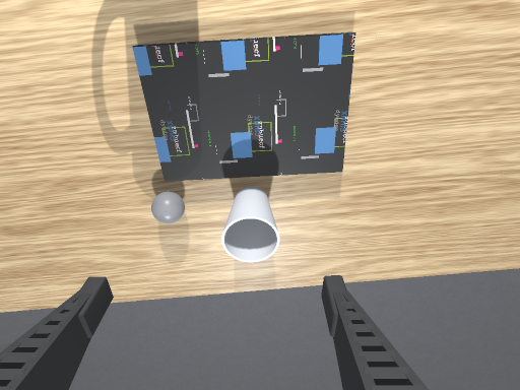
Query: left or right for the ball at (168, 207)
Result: Left
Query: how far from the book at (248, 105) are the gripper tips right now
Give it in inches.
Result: 9.8 in
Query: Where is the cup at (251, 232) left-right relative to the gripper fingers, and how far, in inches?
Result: Right by 0.3 in
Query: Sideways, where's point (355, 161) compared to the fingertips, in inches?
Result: Right by 5.7 in
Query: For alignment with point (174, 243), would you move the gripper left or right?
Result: Left
